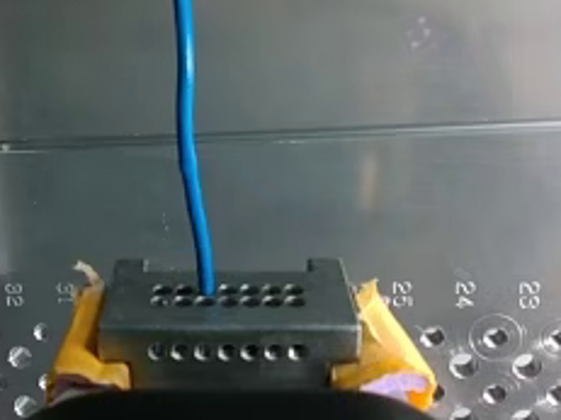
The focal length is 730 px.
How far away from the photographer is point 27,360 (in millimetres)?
270

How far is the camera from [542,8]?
22.8 cm

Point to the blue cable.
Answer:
(185, 105)

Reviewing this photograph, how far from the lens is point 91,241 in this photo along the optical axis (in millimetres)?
257

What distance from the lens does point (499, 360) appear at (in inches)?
9.96

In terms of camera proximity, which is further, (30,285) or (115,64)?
(30,285)

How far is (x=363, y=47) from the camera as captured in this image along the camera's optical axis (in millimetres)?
234

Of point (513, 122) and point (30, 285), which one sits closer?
point (513, 122)

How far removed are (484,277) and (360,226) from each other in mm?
43

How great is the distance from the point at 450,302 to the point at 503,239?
0.027 metres

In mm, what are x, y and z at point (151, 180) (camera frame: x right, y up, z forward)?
(-44, 10, 250)

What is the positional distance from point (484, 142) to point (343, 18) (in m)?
0.059

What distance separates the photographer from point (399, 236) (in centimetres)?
24.7

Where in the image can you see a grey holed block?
[231, 319]

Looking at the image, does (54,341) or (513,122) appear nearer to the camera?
(513,122)

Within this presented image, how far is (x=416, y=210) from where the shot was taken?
0.244 m

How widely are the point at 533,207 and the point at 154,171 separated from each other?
0.124 metres

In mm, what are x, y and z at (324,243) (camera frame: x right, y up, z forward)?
(15, -12, 249)

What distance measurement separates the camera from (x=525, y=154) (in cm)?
23.8
